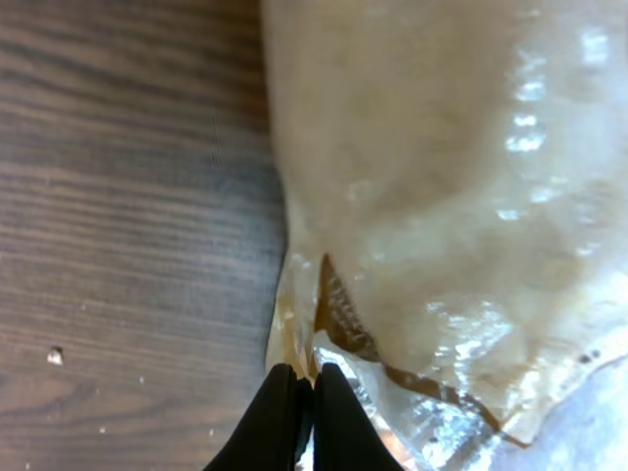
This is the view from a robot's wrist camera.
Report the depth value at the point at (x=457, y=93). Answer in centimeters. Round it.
8 cm.
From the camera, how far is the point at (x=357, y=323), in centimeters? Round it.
11 cm.
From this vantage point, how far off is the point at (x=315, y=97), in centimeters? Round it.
8 cm.
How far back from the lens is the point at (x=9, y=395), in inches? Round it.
6 in.
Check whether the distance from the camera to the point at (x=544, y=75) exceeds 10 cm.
No.
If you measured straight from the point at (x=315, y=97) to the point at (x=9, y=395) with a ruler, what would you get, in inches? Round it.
6 in.
